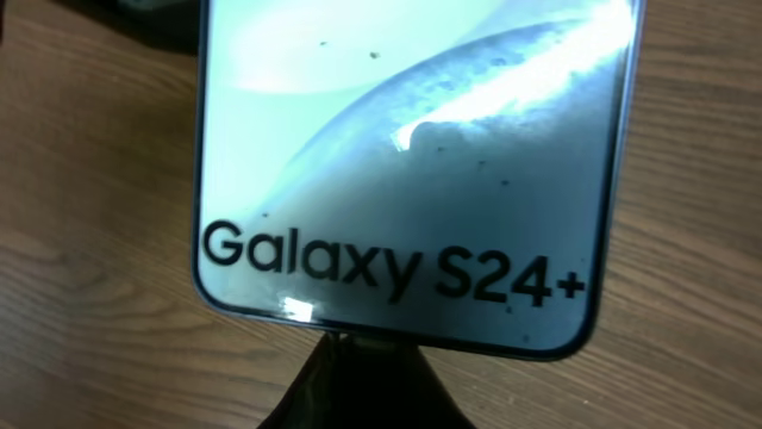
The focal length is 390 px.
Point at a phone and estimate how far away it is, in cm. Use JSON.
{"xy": [405, 155], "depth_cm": 6.3}
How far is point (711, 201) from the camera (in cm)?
23.4
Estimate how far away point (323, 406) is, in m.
0.061
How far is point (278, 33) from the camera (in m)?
0.067
